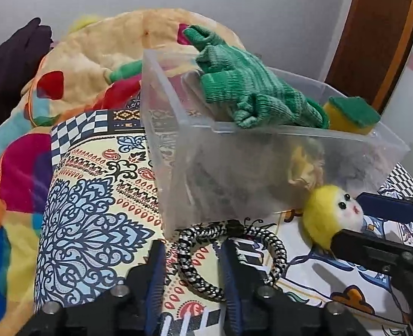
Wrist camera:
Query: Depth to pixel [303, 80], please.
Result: 28.3 centimetres
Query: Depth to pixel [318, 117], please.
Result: 14.6 centimetres
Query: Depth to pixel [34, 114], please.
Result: 42.1 centimetres
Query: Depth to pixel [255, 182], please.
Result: 13.0 centimetres
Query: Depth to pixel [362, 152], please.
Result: 15.0 centimetres
